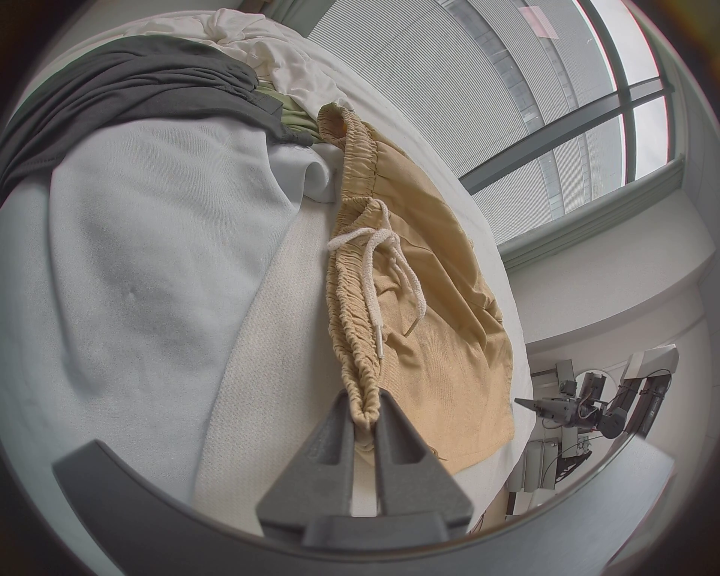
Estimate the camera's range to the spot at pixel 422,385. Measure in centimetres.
16.5 cm

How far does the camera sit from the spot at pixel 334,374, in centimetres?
11.7 cm

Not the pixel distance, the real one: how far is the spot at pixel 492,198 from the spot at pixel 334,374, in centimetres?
164.2 cm

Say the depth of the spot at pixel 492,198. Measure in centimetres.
119.3 cm

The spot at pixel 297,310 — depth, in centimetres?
11.7 cm

